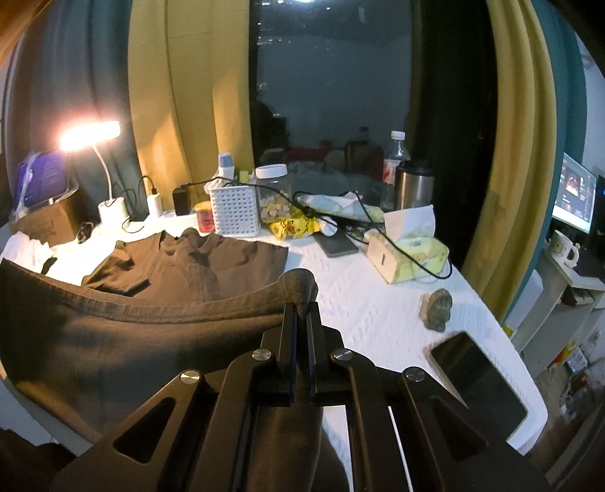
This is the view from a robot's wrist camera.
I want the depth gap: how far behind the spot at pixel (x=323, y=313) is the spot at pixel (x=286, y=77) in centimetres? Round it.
26 cm.
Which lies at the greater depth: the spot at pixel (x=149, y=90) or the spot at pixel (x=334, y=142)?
The spot at pixel (x=334, y=142).
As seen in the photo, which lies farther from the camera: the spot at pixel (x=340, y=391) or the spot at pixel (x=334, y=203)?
The spot at pixel (x=334, y=203).
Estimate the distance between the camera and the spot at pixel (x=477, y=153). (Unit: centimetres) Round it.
57 cm.
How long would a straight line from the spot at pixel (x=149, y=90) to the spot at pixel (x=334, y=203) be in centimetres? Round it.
51 cm.
